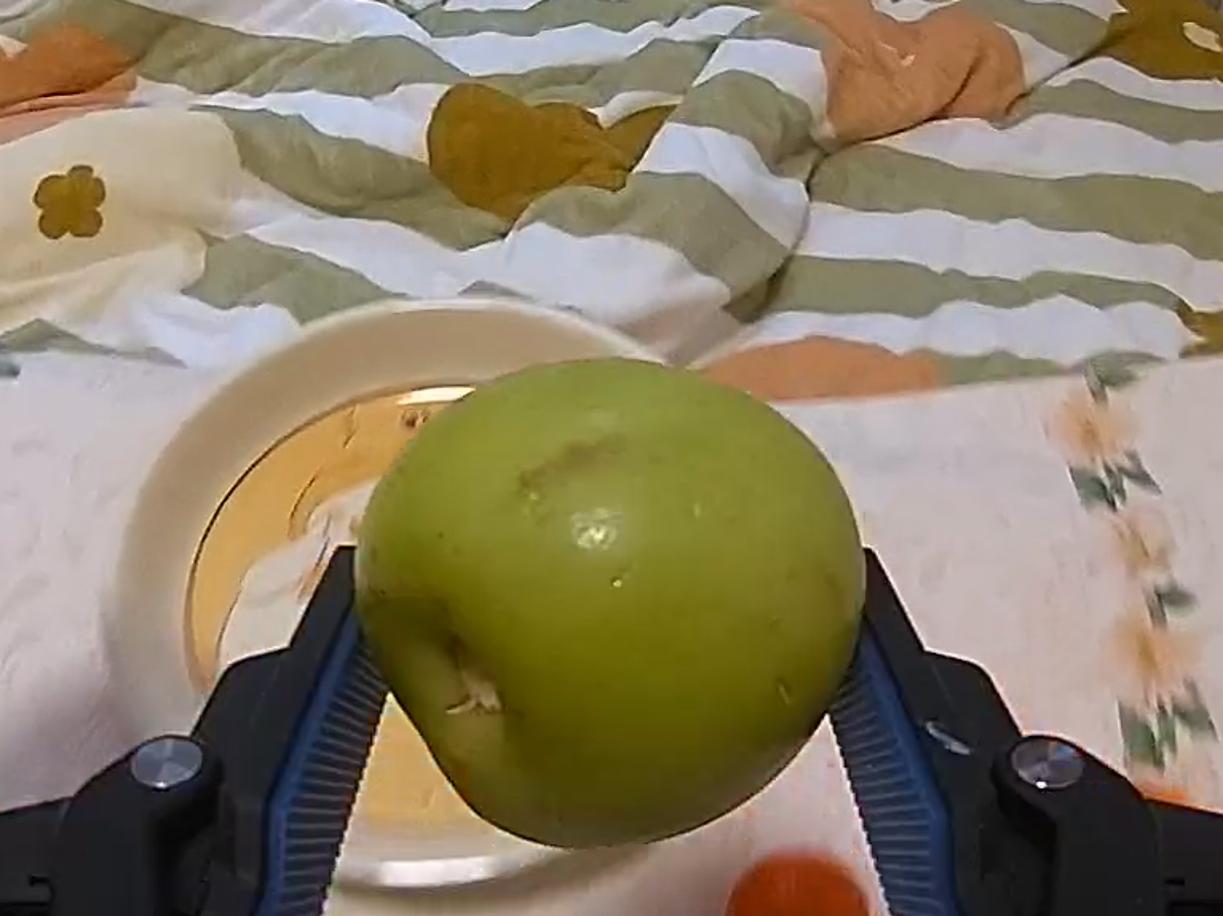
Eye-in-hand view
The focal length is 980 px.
Which lies at a shorter distance from the camera: the plate or the green apple at (610, 572)?
1. the plate 2. the green apple
-> 2.
Could a parallel gripper set to 9 centimetres close around the green apple at (610, 572)?
1. No 2. Yes
-> 2.
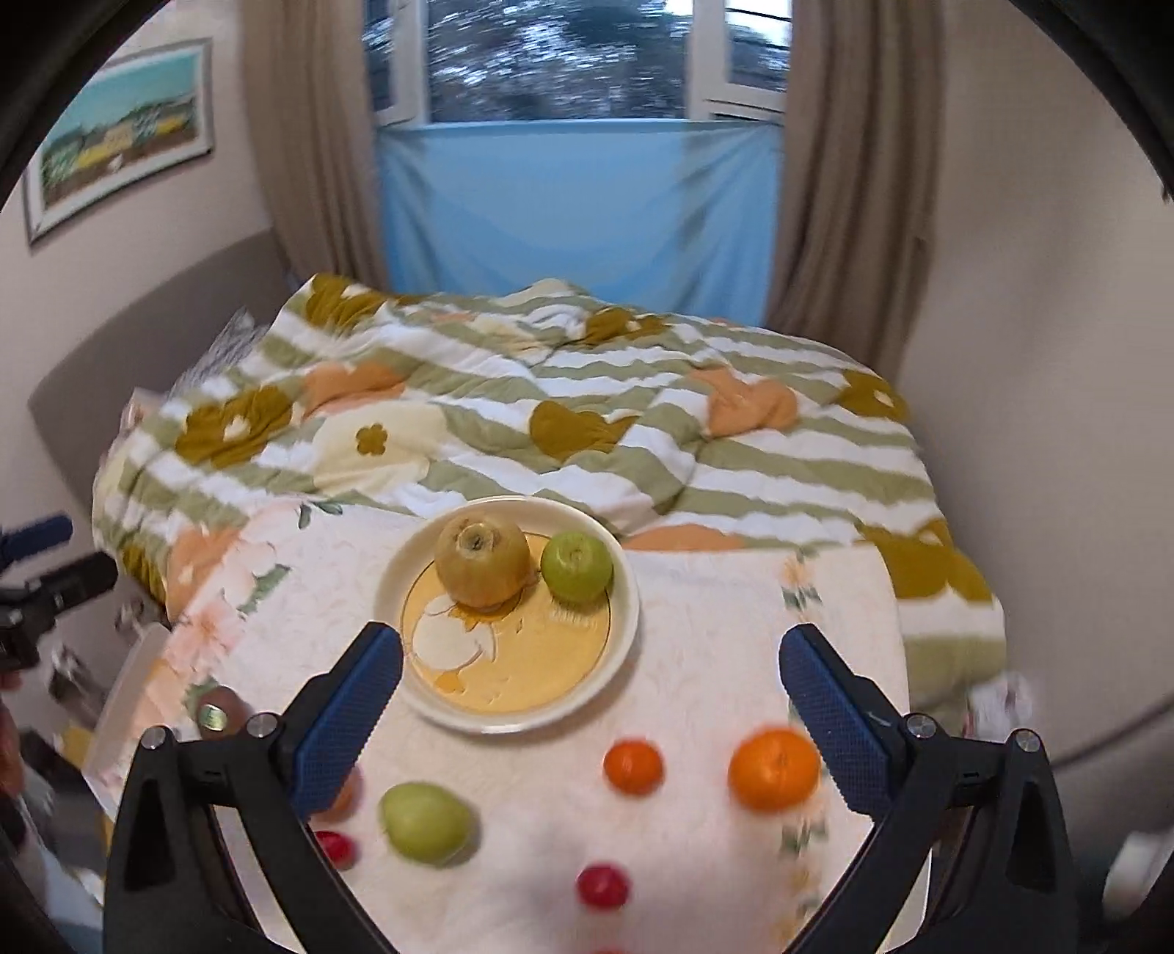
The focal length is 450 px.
Which lies at a shorter distance from the camera: the plate at (499, 693) or the small orange at (776, 763)?
1. the plate 2. the small orange
-> 2.
